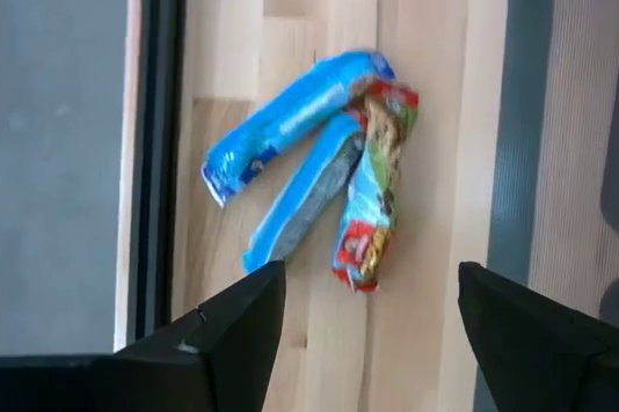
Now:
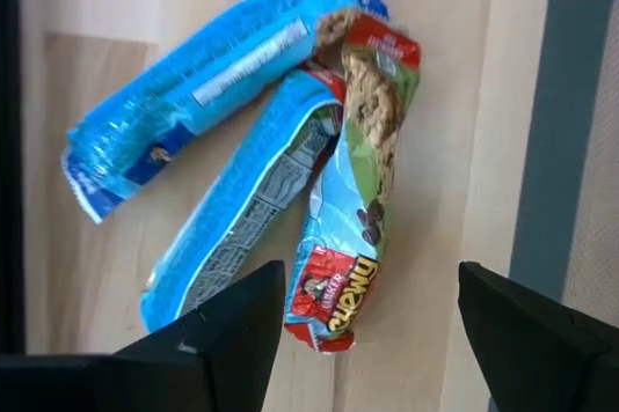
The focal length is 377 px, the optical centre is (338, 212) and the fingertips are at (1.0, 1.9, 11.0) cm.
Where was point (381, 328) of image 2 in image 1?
[398, 281]
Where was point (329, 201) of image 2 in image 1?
[359, 190]
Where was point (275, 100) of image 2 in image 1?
[326, 130]
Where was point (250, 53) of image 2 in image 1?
[312, 103]
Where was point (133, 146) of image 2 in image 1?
[243, 159]
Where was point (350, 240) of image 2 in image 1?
[373, 214]
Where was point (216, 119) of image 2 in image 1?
[290, 143]
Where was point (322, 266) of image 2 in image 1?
[356, 231]
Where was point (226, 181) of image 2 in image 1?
[296, 179]
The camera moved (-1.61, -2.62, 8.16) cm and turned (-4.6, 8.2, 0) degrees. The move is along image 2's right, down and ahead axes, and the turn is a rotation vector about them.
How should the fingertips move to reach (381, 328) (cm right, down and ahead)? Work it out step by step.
In image 1: (398, 281)
Lens distortion: small
With the camera's turn undone = (398, 281) rotated by (4.6, -8.2, 0) degrees = (343, 249)
Parallax in y = 249 − 328 = -79 px
Pixels from centre = 249 − 212 = 37 px
Depth = (focal length × move down − pixels from centre × move ahead) ÷ parallax = (377 × (-2.62) − 37 × 8.16) ÷ (-79) = (-987.74 − 301.92) ÷ (-79) = -1289.66 ÷ (-79) = 16.3 cm
Right of the camera = (x − centre x) × depth ÷ focal length = (381 − 338) × 16.3 ÷ 377 = 1.9 cm
Down from the camera = (y − centre y) × depth ÷ focal length = (328 − 212) × 16.3 ÷ 377 = 5.0 cm
From the fingertips = (right, down, depth) − fingertips = (1.9, 5.0, 16.3) − (1.0, 1.9, 11.0) = (0.9, 3.1, 5.3) cm
Between the fingers? no
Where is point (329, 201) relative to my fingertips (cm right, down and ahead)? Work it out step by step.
In image 1: (359, 190)
Lens distortion: small
With the camera's turn undone = (359, 190) rotated by (4.6, -8.2, 0) degrees = (305, 159)
Parallax in y = 159 − 201 = -42 px
Pixels from centre = 159 − 212 = -53 px
Depth = (focal length × move down − pixels from centre × move ahead) ÷ parallax = (377 × (-2.62) − (-53) × 8.16) ÷ (-42) = (-987.74 − (-432.48)) ÷ (-42) = -555.26 ÷ (-42) = 13.2 cm
Right of the camera = (x − centre x) × depth ÷ focal length = (329 − 338) × 13.2 ÷ 377 = -0.3 cm
Down from the camera = (y − centre y) × depth ÷ focal length = (201 − 212) × 13.2 ÷ 377 = -0.4 cm
From the fingertips = (right, down, depth) − fingertips = (-0.3, -0.4, 13.2) − (1.0, 1.9, 11.0) = (-1.3, -2.3, 2.2) cm
Between the fingers? no
